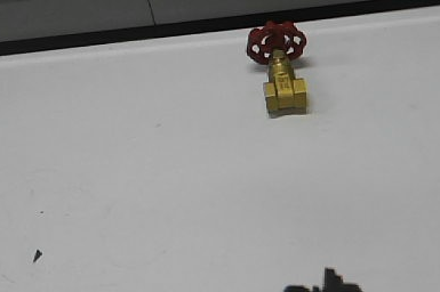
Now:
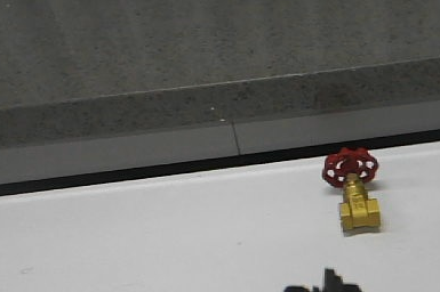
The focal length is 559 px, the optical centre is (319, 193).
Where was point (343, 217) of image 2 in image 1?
[268, 97]
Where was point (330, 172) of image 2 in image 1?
[255, 48]
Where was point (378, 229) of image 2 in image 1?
[305, 111]
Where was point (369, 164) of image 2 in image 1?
[297, 40]
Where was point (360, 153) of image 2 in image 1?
[287, 27]
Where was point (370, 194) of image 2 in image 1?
[297, 73]
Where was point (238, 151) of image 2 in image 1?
[152, 20]
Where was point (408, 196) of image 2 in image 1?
[336, 75]
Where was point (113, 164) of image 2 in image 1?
[8, 34]
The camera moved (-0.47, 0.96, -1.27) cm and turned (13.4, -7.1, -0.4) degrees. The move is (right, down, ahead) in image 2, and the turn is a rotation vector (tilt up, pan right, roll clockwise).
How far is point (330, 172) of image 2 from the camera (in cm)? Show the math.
Same point in image 1: (255, 48)
Lens distortion: small
With the camera's turn undone = (255, 48) rotated by (-13.4, 7.1, 0.4) degrees = (326, 182)
Parallax in y = 182 − 172 = 10 px
Pixels from centre = 182 − 193 = -11 px
Depth = (focal length × move down − pixels from centre × move ahead) / parallax = (559 × 0.96 − (-11) × (-1.27)) / 10 = (536.64 − 13.97) / 10 = 522.67 / 10 = 52.3 cm
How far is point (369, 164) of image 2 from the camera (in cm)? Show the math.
Same point in image 1: (297, 40)
Lens distortion: small
With the camera's turn undone = (297, 40) rotated by (-13.4, 7.1, 0.4) degrees = (367, 174)
Parallax in y = 174 − 164 = 10 px
Pixels from centre = 174 − 193 = -19 px
Depth = (focal length × move down − pixels from centre × move ahead) / parallax = (559 × 0.96 − (-19) × (-1.27)) / 10 = (536.64 − 24.13) / 10 = 512.51 / 10 = 51.3 cm
